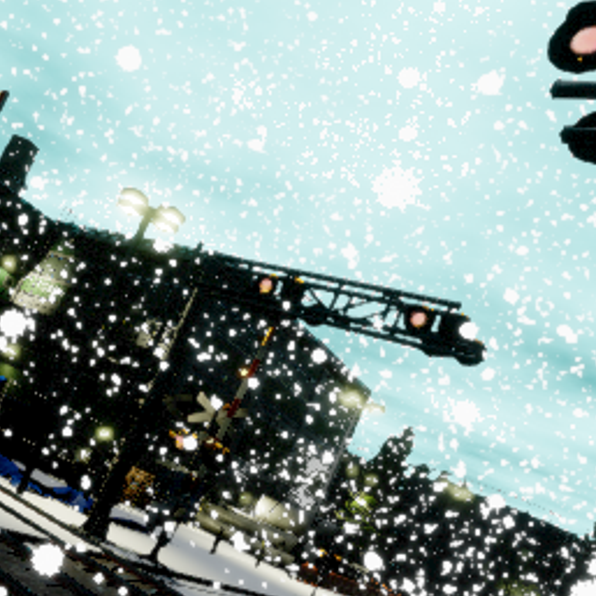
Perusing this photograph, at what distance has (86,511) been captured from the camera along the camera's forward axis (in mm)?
23739

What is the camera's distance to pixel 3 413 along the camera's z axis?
34653 millimetres

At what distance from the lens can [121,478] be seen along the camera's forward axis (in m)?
20.0

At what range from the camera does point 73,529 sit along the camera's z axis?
18.3 m

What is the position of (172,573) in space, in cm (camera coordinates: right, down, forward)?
(-363, 795, 2055)

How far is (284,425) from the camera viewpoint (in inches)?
2089

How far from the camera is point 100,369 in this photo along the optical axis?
137 feet

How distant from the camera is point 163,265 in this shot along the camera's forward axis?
148ft

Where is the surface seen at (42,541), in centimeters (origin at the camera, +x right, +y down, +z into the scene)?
(-581, 559, 1579)

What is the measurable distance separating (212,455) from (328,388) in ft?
122

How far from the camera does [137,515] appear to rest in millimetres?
33932

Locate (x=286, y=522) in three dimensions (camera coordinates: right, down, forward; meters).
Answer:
(-1.09, 14.93, 49.10)

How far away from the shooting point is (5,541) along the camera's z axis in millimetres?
13584

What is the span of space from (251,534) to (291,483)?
12100 mm

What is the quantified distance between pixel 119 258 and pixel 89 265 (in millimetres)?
2690
